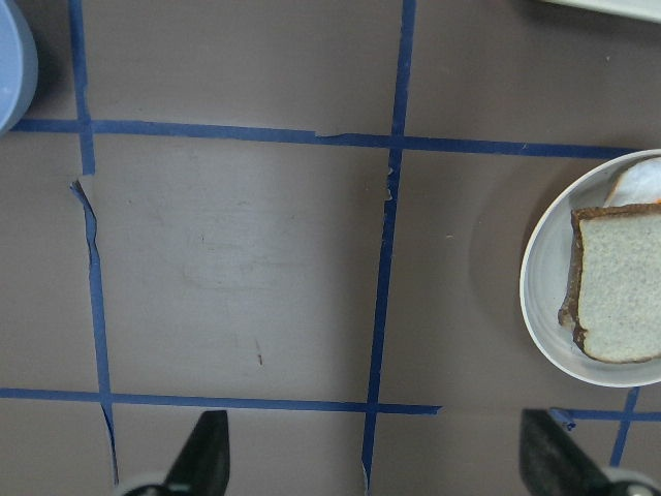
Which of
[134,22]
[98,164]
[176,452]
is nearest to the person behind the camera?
[134,22]

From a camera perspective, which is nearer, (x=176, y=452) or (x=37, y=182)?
(x=37, y=182)

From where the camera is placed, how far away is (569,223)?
1.285 feet

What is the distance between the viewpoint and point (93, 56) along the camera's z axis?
352mm

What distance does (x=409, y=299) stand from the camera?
41.0 centimetres

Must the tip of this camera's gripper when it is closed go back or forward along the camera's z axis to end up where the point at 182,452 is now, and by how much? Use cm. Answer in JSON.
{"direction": "back", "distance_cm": 3.8}

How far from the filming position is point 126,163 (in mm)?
373

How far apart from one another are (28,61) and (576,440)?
0.550 m

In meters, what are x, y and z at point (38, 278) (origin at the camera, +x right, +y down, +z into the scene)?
(-0.244, 0.024, 0.397)

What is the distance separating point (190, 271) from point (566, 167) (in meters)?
0.317

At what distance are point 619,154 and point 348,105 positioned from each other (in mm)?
219

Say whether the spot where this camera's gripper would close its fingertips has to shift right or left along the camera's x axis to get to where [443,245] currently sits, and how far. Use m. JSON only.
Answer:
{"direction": "right", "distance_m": 0.079}

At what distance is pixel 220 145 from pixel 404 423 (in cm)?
29.5

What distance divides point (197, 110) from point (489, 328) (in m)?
0.301

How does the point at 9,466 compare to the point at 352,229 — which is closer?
the point at 352,229

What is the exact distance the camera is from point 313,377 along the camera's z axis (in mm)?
429

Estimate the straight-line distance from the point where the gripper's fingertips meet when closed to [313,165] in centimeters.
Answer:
25.1

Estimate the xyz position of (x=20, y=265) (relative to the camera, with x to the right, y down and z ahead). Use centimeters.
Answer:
(-25.8, 1.2, 39.3)

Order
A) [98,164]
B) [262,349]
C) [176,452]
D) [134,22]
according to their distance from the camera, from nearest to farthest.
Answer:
[134,22] → [98,164] → [262,349] → [176,452]

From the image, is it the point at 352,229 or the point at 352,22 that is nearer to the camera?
the point at 352,22

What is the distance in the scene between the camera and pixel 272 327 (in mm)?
414

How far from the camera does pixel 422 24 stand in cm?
35.1

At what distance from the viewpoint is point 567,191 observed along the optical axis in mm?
360

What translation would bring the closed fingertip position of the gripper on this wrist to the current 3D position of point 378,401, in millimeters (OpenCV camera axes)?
(29, 80, 276)

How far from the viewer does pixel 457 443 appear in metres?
0.451

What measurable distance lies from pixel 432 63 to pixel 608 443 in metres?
0.389

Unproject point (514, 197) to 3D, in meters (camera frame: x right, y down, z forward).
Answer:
(0.147, -0.042, 0.389)
